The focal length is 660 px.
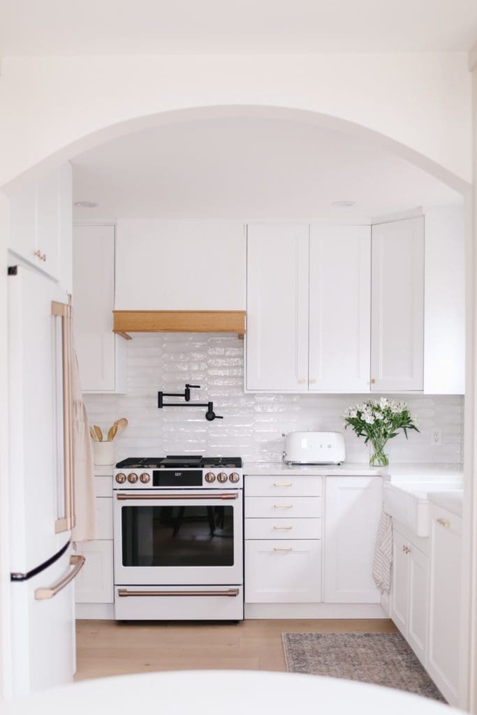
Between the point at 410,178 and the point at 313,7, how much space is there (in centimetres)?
166

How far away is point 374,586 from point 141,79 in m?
3.24

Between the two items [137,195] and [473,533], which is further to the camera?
[137,195]

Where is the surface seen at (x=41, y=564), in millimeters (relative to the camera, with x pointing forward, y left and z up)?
(2395, 718, -755)

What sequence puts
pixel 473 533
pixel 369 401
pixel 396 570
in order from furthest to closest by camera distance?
pixel 369 401 > pixel 396 570 > pixel 473 533

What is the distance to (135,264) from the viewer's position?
14.0 ft

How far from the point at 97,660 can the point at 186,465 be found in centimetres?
121

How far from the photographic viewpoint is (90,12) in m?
1.97

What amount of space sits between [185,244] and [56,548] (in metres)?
2.30

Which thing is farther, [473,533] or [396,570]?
[396,570]

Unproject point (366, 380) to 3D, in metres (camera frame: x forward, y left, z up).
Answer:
(4.33, -0.84, -0.15)

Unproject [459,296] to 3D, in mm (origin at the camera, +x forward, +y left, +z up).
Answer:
(4043, -1363, 376)

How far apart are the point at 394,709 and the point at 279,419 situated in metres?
3.54

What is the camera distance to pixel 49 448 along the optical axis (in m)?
2.51

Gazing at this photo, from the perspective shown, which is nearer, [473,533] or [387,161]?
[473,533]

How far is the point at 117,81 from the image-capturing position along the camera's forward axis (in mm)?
2230

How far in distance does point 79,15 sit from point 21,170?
0.52 meters

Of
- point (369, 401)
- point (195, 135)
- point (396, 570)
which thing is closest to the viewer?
point (195, 135)

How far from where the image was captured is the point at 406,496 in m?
3.39

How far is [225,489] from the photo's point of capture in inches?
161

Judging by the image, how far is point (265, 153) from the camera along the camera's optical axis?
3141 mm

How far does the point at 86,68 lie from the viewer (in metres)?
2.23

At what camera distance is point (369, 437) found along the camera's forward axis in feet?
14.4
